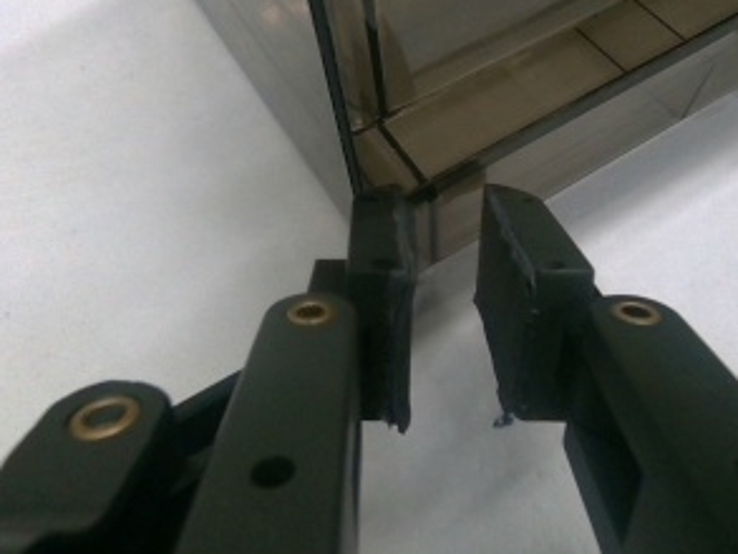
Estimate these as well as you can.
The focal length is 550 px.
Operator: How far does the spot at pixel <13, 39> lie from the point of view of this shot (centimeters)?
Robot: 16.9
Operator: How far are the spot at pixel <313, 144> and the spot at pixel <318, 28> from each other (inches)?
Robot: 1.7
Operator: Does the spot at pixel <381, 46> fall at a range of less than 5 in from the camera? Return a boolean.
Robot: True
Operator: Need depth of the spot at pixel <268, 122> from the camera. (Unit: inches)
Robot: 5.7
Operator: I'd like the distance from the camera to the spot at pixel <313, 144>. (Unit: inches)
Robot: 4.4
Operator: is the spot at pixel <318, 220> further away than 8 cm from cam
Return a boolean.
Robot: True
